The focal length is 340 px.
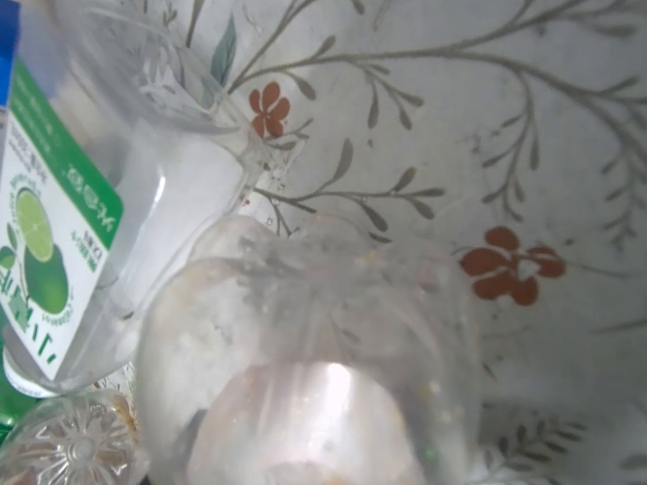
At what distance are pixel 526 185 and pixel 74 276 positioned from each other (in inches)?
4.81

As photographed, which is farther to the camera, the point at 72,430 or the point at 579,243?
the point at 72,430

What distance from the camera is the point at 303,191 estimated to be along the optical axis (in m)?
0.101

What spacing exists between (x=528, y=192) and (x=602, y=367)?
1.55 inches

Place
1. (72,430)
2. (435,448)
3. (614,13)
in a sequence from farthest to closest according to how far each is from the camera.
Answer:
(72,430), (435,448), (614,13)

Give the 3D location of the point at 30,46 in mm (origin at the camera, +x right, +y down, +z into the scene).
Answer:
(-72, -45, 77)

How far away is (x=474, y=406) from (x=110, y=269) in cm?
10.2

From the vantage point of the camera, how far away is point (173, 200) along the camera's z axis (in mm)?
76

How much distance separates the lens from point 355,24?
83 mm

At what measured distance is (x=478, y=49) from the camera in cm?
7.3

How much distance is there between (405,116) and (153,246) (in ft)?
0.229

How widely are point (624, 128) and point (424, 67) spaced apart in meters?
0.040

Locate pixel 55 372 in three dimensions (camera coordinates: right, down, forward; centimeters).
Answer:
(-9.8, 4.4, 11.7)

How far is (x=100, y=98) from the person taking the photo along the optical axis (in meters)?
0.072

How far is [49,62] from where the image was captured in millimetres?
76

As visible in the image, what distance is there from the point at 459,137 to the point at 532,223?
24mm

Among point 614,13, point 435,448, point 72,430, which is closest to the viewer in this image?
point 614,13

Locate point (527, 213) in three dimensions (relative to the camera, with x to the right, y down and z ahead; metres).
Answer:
(0.044, -0.006, 0.077)

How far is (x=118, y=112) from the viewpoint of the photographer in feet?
0.236

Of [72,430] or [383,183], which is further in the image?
[72,430]

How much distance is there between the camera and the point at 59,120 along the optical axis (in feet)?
0.255

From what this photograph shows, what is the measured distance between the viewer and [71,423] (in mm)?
158

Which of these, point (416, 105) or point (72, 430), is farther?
point (72, 430)
